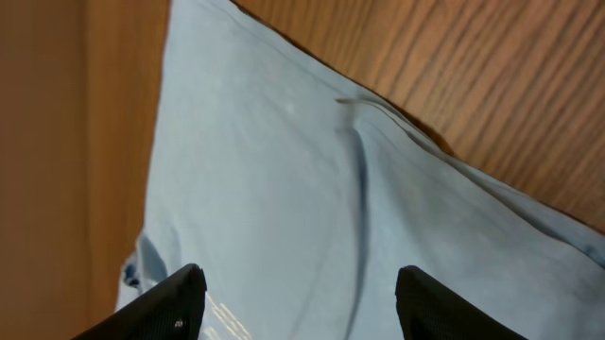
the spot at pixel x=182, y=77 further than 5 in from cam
Yes.
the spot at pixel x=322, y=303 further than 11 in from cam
No.
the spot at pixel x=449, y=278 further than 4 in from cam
Yes.
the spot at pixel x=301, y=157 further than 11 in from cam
No.
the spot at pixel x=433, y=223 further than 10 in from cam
No.
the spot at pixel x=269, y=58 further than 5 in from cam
Yes.
